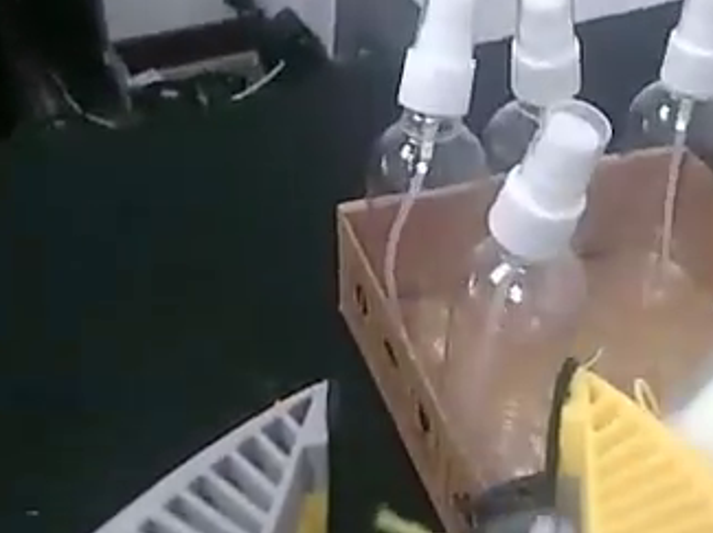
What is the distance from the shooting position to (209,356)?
395 mm

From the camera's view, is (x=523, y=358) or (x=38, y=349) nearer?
(x=523, y=358)

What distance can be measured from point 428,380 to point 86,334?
0.15 meters

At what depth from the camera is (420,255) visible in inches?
14.29

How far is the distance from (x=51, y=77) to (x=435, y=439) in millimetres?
1349

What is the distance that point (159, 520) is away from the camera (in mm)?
100

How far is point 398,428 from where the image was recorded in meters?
0.37

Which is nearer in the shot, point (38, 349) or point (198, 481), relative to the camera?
point (198, 481)

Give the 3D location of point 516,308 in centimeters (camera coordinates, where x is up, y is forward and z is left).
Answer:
(-1.3, 29.7, -4.8)

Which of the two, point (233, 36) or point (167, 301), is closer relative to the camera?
point (167, 301)

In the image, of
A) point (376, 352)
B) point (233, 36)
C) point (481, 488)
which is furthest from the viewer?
point (233, 36)

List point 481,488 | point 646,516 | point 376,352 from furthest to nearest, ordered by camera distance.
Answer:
point 376,352
point 481,488
point 646,516

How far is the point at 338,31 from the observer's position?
57.65 inches

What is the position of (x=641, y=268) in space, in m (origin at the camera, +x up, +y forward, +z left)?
(-0.001, 0.416, -0.121)

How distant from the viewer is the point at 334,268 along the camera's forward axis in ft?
1.43

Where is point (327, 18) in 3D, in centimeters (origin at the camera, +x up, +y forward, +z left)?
(37.4, 150.2, 4.3)

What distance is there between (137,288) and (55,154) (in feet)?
0.35

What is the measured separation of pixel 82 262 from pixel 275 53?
1209 millimetres

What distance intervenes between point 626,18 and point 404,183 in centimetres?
33.2

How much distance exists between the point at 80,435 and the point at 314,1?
4.082ft

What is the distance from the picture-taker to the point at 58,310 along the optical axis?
412 millimetres

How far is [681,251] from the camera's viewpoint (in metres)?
0.41

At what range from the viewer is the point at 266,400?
37.8 cm
